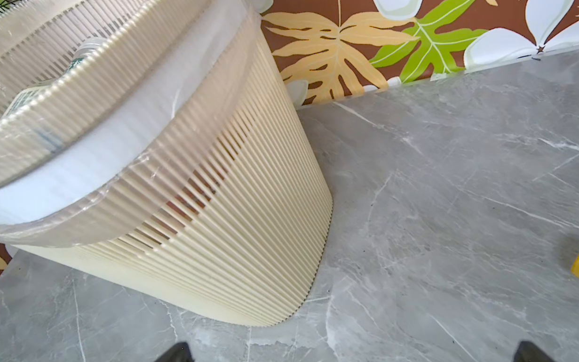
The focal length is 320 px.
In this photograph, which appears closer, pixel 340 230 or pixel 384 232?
pixel 384 232

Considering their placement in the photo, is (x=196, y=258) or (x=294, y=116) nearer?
(x=196, y=258)

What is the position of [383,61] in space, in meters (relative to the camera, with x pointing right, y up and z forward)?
(0.163, 0.190, 0.521)

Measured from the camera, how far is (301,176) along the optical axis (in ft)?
1.10

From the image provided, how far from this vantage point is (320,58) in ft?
1.79

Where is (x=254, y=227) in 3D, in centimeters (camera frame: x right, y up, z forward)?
(-2.6, -3.5, 27.2)

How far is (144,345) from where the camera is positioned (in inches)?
17.40

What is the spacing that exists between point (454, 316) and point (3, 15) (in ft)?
1.62

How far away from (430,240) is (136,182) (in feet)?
0.97

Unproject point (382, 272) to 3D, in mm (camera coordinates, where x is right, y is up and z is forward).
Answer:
(108, -97, 348)

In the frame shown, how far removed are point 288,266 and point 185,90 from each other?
7.69 inches

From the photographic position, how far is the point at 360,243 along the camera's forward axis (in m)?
0.38

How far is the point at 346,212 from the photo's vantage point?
41.7 centimetres

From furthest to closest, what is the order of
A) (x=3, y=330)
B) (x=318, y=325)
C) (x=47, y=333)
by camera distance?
(x=3, y=330)
(x=47, y=333)
(x=318, y=325)

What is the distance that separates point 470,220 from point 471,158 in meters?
0.09

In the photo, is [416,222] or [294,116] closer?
[294,116]

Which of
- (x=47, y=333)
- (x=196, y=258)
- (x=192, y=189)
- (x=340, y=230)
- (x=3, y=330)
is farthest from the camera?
(x=3, y=330)

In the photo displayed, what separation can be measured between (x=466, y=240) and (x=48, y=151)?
1.144ft

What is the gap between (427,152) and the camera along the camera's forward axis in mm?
412

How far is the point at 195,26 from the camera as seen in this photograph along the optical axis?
19.9 centimetres

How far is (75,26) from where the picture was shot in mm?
370

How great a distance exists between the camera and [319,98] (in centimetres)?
60.8

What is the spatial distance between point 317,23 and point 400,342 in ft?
1.44
